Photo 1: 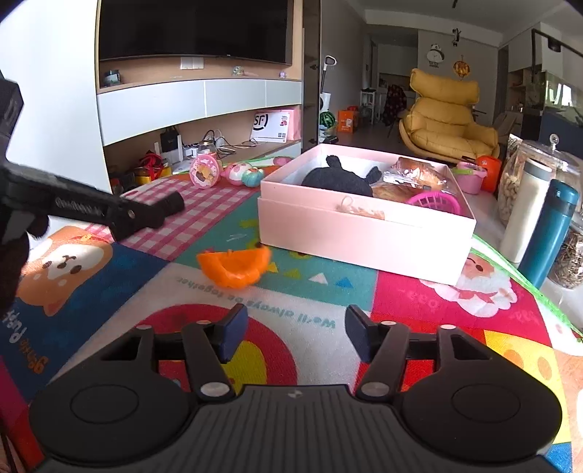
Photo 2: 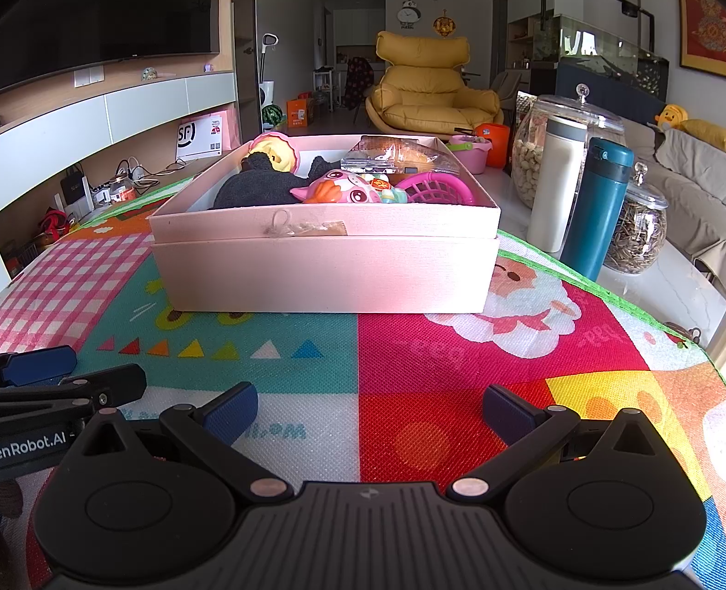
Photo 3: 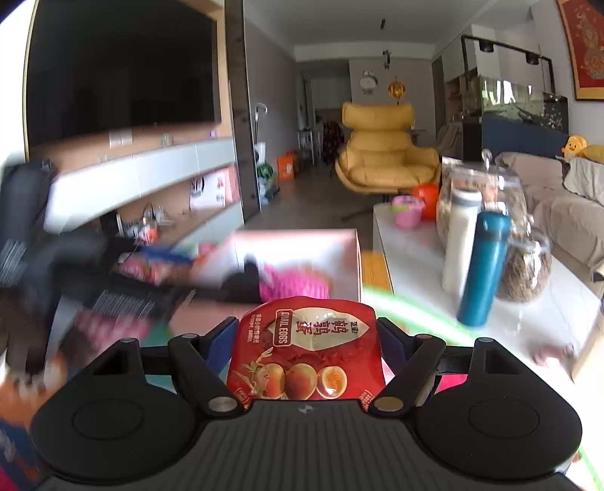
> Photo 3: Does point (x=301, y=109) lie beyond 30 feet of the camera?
No.
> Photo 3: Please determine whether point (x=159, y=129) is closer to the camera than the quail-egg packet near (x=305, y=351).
No.
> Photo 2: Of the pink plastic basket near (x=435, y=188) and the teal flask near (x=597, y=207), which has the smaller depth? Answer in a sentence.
The pink plastic basket is closer to the camera.
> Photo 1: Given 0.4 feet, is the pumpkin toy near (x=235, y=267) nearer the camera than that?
No.
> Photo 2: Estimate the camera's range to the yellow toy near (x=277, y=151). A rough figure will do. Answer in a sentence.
I'd estimate 1 foot.
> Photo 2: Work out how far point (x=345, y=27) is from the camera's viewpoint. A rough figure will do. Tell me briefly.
14 feet or so.
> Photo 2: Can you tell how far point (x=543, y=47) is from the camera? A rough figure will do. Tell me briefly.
About 5 feet from the camera.
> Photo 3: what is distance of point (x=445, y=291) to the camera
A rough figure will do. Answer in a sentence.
It's about 2 feet away.
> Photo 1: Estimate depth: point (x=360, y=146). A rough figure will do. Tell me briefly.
Estimated at 10 feet.
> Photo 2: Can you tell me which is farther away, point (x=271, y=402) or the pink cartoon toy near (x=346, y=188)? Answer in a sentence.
The more distant is the pink cartoon toy near (x=346, y=188).
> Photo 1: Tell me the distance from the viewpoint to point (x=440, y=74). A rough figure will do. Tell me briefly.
13 feet.
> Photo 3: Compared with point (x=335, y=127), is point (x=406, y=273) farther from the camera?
No.
